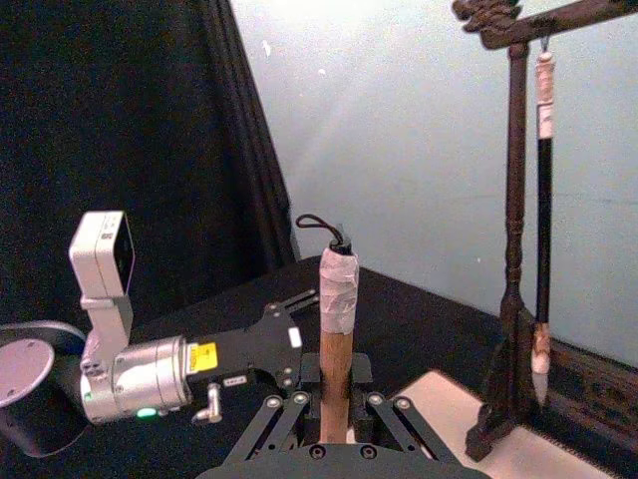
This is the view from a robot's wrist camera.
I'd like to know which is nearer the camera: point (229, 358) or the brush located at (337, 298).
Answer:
The brush located at (337, 298)
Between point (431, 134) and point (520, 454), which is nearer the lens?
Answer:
Point (520, 454)
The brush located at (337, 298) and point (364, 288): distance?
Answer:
22.1 in
